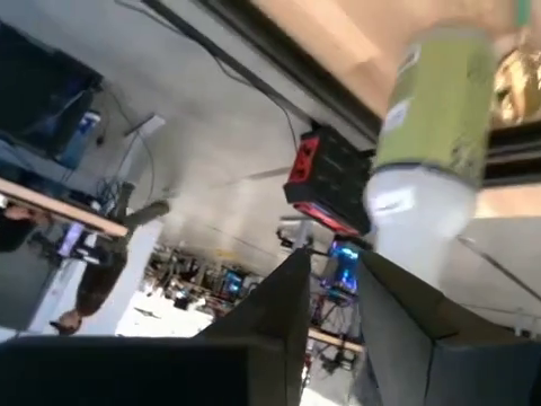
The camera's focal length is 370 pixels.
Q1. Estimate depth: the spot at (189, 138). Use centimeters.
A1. Approximately 241.3 cm

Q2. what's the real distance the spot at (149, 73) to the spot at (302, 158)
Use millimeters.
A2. Approximately 871 mm

